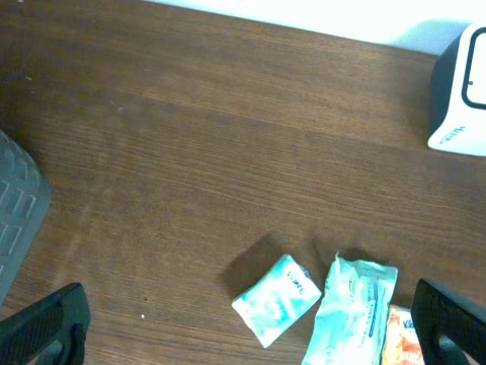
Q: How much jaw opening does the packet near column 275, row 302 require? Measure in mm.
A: It measures about 51 millimetres.
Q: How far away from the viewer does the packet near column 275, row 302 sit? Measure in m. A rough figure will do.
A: Roughly 0.32 metres from the viewpoint.
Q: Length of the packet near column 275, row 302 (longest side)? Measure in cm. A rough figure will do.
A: Around 8 centimetres, longest side.
